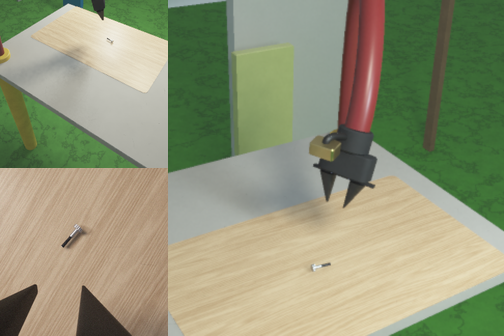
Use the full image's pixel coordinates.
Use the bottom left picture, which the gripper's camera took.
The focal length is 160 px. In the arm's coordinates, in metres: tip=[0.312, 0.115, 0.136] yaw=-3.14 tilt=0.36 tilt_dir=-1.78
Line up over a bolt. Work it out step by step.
Bolt: pixel (72, 234)
Going straight down, the gripper lands at: (69, 268)
Error right in the image ≈ 0.004 m
Error up in the image ≈ 0.048 m
Image right, in the arm's axes = (cos(yaw), sin(yaw)) = (cos(-3.14), sin(-3.14)) = (-1.000, -0.002)
Image up, in the arm's axes = (-sin(yaw), cos(yaw)) = (0.002, -1.000)
Move = error right · image right + error up · image up = 0.004 · (-1.000, -0.002) + 0.048 · (0.002, -1.000) = (-0.004, -0.048) m
Goal = tip + move = (0.312, 0.115) + (-0.004, -0.048) = (0.308, 0.067) m
Length of the move = √((-0.004)² + (-0.048)²) = 0.048 m
Already lined up (within 0.02 m)? 0.048 ≥ 0.02, so no
